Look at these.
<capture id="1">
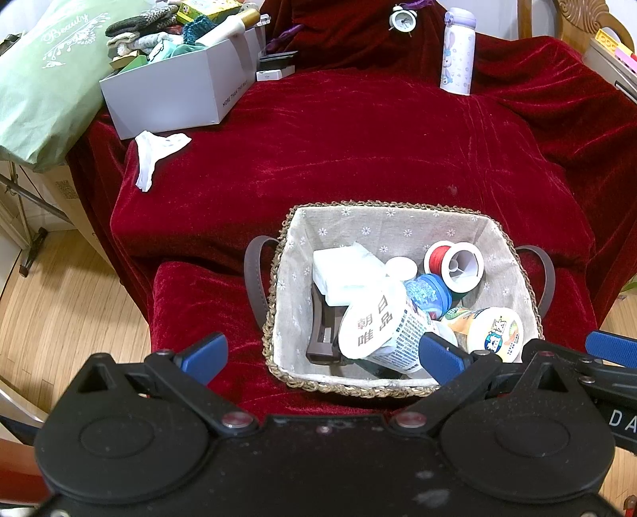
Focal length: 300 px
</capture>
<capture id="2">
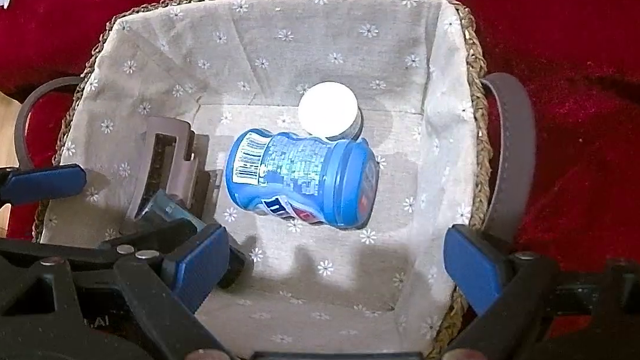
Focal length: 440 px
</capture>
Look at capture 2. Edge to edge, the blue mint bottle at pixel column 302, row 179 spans 4.8 cm.
